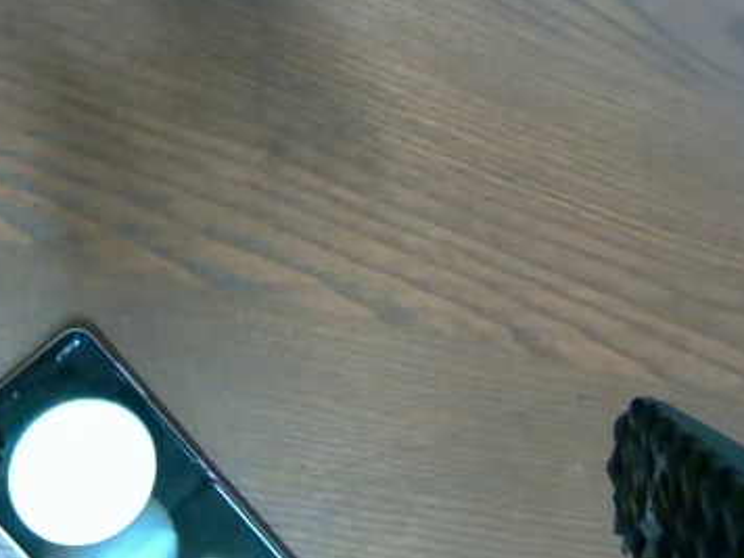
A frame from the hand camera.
left or right for the phone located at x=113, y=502
Reply in plain English.
Answer:
Relative to the end effector, the phone falls on the left.
How far is the phone beyond where the jaws currently end, along the gripper axis? Reply in plain English.
Answer:
Only counting the approach direction, the phone is forward of the fingertip plane by 11.8 cm.
